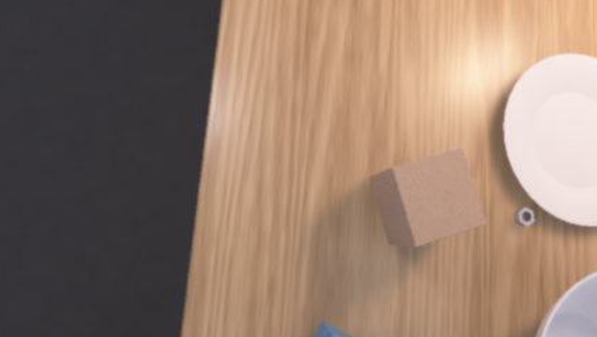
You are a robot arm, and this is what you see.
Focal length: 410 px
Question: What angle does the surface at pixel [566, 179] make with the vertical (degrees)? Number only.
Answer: 88

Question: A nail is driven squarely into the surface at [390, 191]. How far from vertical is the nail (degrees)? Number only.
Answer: 90

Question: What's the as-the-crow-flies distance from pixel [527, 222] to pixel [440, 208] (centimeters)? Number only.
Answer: 15.9

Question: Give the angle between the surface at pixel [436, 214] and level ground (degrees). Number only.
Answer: 0

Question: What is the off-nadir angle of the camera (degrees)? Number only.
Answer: 11

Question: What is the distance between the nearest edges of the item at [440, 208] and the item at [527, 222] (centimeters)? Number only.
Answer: 8.5

